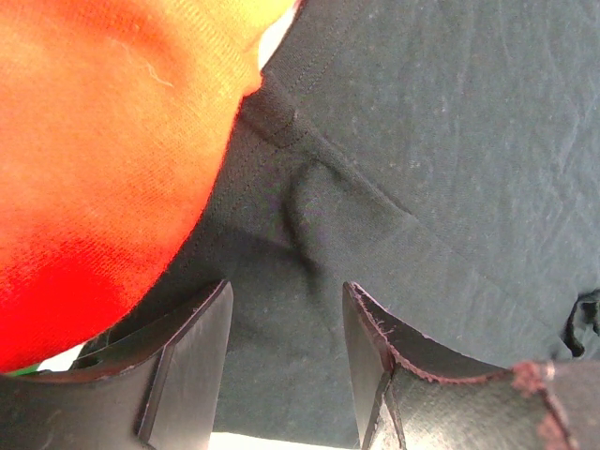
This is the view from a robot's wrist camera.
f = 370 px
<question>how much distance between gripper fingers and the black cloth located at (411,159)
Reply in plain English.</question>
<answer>I estimate 9 centimeters.</answer>
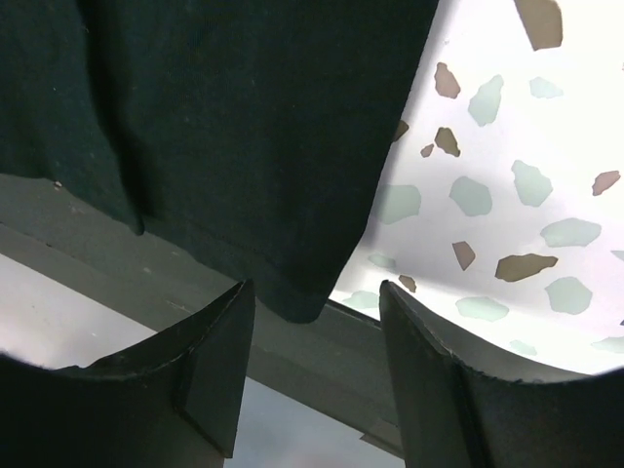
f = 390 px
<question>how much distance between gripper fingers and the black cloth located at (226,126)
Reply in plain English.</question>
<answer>I estimate 7 centimeters.</answer>
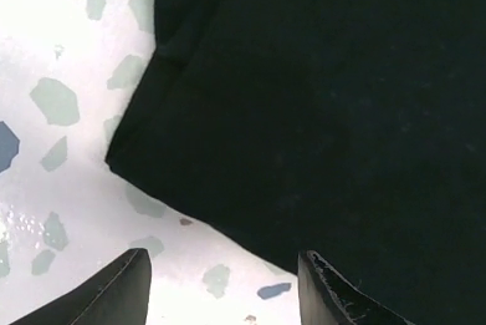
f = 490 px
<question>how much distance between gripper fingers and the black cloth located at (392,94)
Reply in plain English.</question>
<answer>I estimate 12 centimeters.</answer>
